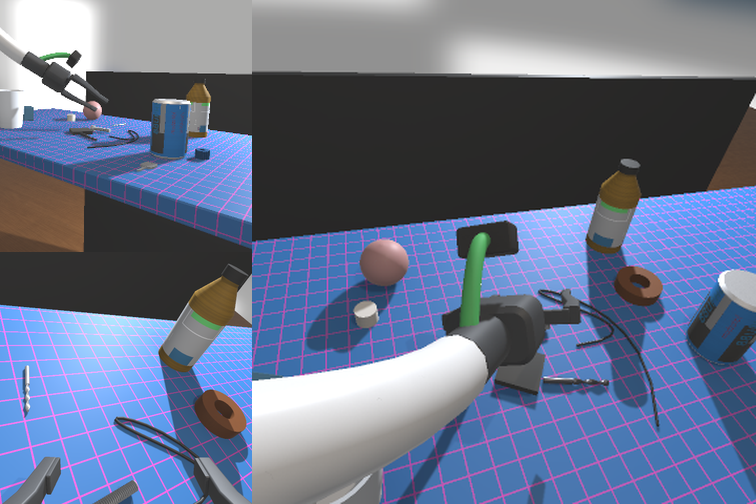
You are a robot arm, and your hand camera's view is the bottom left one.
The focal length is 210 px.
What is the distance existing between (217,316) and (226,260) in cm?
60.6

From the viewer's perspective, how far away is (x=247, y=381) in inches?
16.46

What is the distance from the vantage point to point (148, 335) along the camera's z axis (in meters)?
0.394

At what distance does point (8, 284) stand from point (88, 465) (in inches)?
19.02

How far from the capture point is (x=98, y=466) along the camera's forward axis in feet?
0.629

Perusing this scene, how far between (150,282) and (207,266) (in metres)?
0.221

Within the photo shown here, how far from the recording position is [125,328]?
380mm

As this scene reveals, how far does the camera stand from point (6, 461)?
6.61 inches

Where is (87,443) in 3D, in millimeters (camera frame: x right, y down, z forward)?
(-36, 63, 204)

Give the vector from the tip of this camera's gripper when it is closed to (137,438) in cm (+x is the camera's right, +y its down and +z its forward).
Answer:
(1.1, 1.3, 10.3)

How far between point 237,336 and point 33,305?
553 millimetres

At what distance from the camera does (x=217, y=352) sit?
1.512 feet

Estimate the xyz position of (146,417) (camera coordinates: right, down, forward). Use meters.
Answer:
(0.025, 0.047, 0.255)

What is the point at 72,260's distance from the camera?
51.4 centimetres

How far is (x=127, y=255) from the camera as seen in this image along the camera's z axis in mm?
565

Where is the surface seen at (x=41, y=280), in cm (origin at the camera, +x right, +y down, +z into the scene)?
(-20.4, -23.7, 51.7)

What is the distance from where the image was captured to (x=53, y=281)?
531mm

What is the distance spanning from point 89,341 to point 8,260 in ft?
1.028

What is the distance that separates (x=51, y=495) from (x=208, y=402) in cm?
21.9
